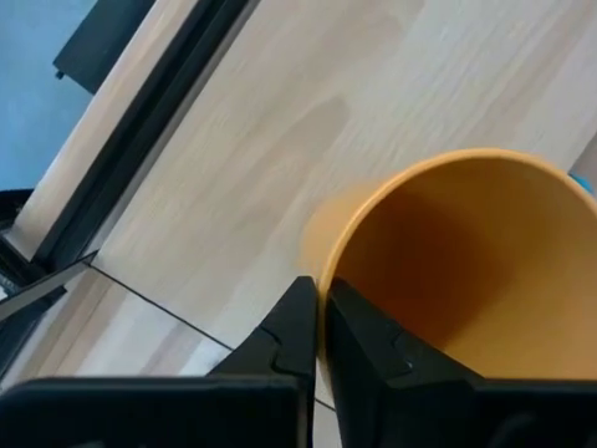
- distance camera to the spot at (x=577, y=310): 5 inches
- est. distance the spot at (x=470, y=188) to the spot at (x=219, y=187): 5 inches
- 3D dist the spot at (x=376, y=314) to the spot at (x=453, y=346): 3 inches
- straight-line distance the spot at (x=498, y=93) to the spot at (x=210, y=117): 6 inches
